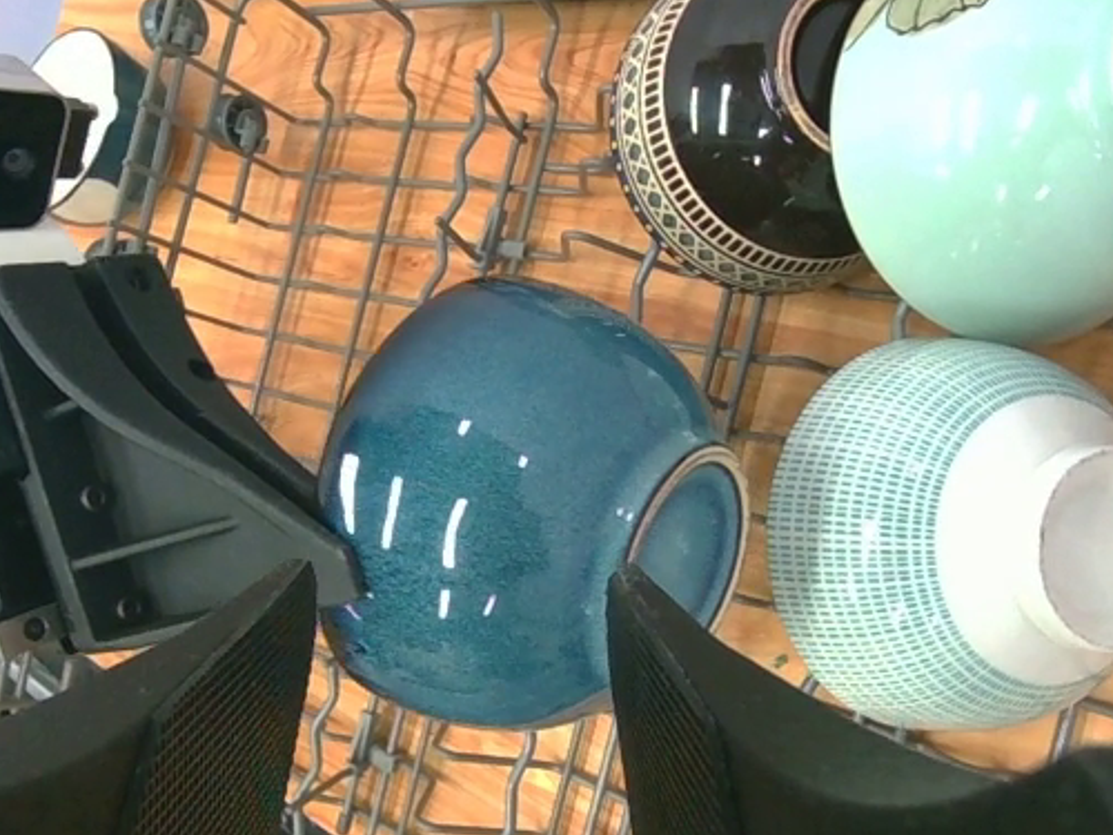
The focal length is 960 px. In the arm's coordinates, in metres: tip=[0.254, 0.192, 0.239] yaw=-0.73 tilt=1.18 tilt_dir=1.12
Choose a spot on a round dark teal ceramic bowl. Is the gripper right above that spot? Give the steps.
Round dark teal ceramic bowl: pixel (528, 462)
Spot straight below the gripper: (769, 622)
Error right in the picture ≈ -0.019 m
Error up in the picture ≈ 0.030 m
Picture right, in the arm's axes = (cos(yaw), sin(yaw)) = (cos(-0.73), sin(-0.73)) = (0.745, -0.667)
Picture up, in the arm's axes = (-sin(yaw), cos(yaw)) = (0.667, 0.745)
Move = error right × picture right + error up × picture up = -0.019 × (0.745, -0.667) + 0.030 × (0.667, 0.745) = (0.006, 0.035) m
Target = tip + move = (0.254, 0.192) + (0.006, 0.035) = (0.260, 0.227) m
Length of the move = √(0.006² + 0.035²) = 0.036 m
Lined up (within 0.02 m)? 0.036 ≥ 0.02, so no
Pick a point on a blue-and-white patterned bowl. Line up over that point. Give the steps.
Blue-and-white patterned bowl: pixel (980, 533)
Spot straight below the gripper: (769, 622)
Error right in the picture ≈ 0.058 m
Error up in the picture ≈ 0.017 m
Picture right, in the arm's axes = (cos(yaw), sin(yaw)) = (cos(-0.73), sin(-0.73)) = (0.745, -0.667)
Picture up, in the arm's axes = (-sin(yaw), cos(yaw)) = (0.667, 0.745)
Move = error right × picture right + error up × picture up = 0.058 × (0.745, -0.667) + 0.017 × (0.667, 0.745) = (0.055, -0.026) m
Target = tip + move = (0.254, 0.192) + (0.055, -0.026) = (0.309, 0.166) m
Length of the move = √(0.055² + (-0.026)²) = 0.061 m
Lined up already (within 0.02 m)? 0.061 ≥ 0.02, so no
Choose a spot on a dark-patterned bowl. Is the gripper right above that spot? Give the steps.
Dark-patterned bowl: pixel (724, 76)
Spot straight below the gripper: (769, 622)
Error right in the picture ≈ 0.007 m (as if seen from straight overhead; perspective puts the point's pixel left of the landing spot)
Error up in the picture ≈ 0.151 m
Picture right, in the arm's axes = (cos(yaw), sin(yaw)) = (cos(-0.73), sin(-0.73)) = (0.745, -0.667)
Picture up, in the arm's axes = (-sin(yaw), cos(yaw)) = (0.667, 0.745)
Move = error right × picture right + error up × picture up = 0.007 × (0.745, -0.667) + 0.151 × (0.667, 0.745) = (0.106, 0.108) m
Target = tip + move = (0.254, 0.192) + (0.106, 0.108) = (0.360, 0.300) m
Length of the move = √(0.106² + 0.108²) = 0.151 m
Lined up (within 0.02 m)? 0.151 ≥ 0.02, so no
